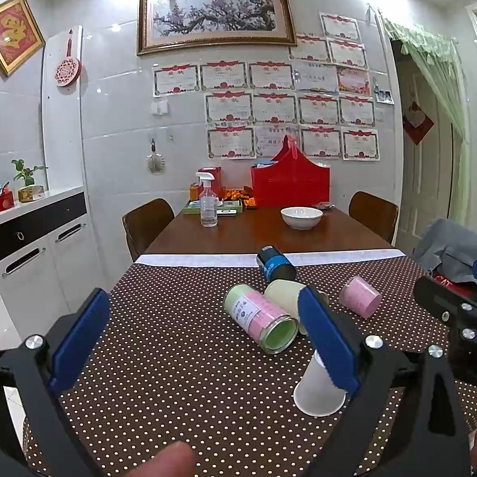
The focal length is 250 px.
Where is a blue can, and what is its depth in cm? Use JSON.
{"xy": [273, 264], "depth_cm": 52.6}
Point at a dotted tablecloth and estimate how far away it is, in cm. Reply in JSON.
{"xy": [184, 359], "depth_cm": 35.1}
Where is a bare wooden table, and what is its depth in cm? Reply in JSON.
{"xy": [253, 238], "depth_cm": 85.4}
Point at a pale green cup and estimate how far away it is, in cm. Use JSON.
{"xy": [284, 293], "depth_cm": 40.8}
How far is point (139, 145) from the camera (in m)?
1.47
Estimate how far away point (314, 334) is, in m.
0.09
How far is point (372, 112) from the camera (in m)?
1.21
